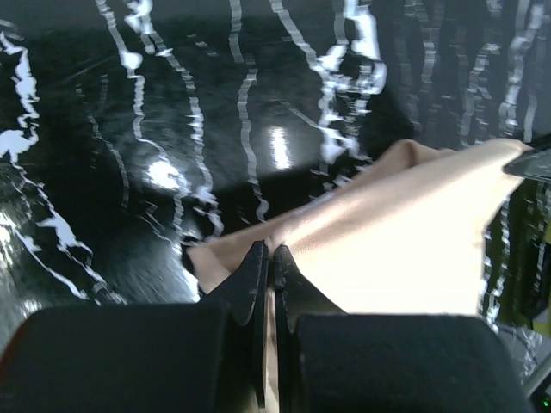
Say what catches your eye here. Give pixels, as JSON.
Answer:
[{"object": "cloth", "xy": [405, 241]}]

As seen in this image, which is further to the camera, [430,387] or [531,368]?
[531,368]

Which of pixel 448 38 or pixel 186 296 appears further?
pixel 448 38

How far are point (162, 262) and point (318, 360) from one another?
152 millimetres

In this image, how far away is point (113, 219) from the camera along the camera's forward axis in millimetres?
153

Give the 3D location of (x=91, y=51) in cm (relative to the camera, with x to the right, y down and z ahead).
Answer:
(-7.5, -6.4, 13.4)

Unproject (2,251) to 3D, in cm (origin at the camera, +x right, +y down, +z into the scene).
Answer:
(-11.0, 1.7, 13.3)

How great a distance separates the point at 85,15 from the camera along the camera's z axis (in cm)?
13.1

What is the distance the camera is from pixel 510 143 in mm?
240

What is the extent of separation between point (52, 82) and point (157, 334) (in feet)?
0.453

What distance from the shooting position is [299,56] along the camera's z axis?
185 mm

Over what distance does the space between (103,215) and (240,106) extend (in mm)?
85

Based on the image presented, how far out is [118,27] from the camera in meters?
0.137

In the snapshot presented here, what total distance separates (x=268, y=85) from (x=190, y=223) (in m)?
0.084

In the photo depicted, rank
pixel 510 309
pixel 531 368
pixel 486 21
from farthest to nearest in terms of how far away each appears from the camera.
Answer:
pixel 531 368
pixel 510 309
pixel 486 21

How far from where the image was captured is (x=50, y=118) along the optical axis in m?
0.132

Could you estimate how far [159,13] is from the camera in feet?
0.473

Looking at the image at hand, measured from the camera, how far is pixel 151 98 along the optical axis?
0.493 ft
